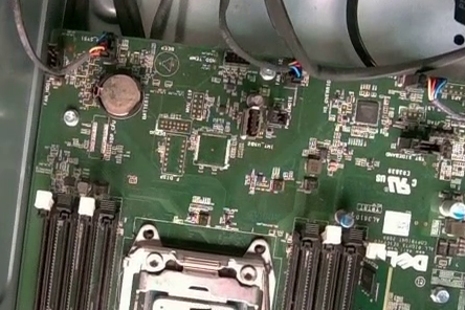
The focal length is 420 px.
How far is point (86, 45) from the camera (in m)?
0.209
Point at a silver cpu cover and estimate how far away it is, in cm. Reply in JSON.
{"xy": [168, 282], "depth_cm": 20.2}
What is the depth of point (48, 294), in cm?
20.7
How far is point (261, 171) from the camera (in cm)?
20.8
